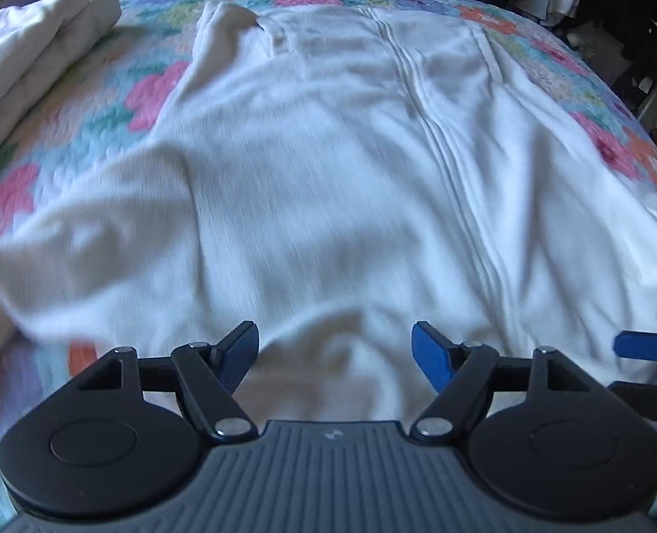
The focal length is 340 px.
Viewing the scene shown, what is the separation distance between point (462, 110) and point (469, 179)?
0.335ft

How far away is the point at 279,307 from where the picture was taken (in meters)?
0.199

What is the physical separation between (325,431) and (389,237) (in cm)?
18.1

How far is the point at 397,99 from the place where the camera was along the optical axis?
304mm

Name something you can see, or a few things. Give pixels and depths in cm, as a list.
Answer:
- flowered quilt [152,97]: 30.4 cm
- white zip-front garment [327,170]: 24.9 cm

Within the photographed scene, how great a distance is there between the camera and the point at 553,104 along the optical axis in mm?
358

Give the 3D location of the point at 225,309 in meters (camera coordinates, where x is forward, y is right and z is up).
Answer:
(0.193, -0.060, -0.025)

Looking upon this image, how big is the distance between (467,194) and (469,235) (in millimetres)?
39

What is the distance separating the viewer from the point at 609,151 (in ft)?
1.148

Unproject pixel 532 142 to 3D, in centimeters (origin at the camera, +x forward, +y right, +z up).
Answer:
(30.7, 22.0, 13.3)

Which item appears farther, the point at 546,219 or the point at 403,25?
the point at 403,25

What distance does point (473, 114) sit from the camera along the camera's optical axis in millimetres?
309

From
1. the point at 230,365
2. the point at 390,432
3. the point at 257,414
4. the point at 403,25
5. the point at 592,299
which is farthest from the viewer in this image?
the point at 403,25

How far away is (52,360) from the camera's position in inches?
6.47

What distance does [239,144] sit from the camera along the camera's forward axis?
25.4cm

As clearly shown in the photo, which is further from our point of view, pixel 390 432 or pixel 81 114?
pixel 81 114

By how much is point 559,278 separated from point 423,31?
15.62 inches

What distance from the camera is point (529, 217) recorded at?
253mm
